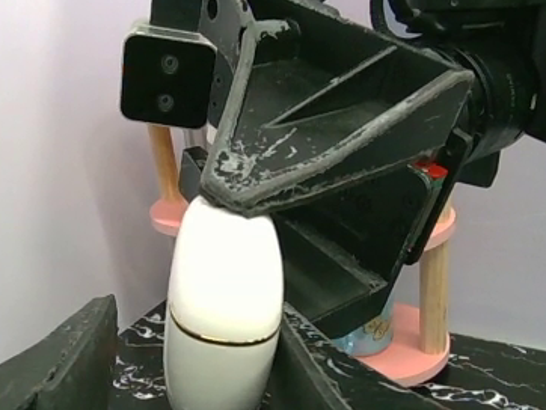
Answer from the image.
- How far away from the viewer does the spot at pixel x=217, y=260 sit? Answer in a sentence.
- From the lens, the spot at pixel x=217, y=260 is about 0.116 meters away.
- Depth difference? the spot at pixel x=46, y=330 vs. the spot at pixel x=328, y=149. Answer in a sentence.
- The extra depth of the spot at pixel x=46, y=330 over the spot at pixel x=328, y=149 is 0.601 meters.
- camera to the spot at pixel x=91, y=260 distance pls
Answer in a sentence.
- Looking through the camera, the spot at pixel x=91, y=260 is about 0.811 meters away.
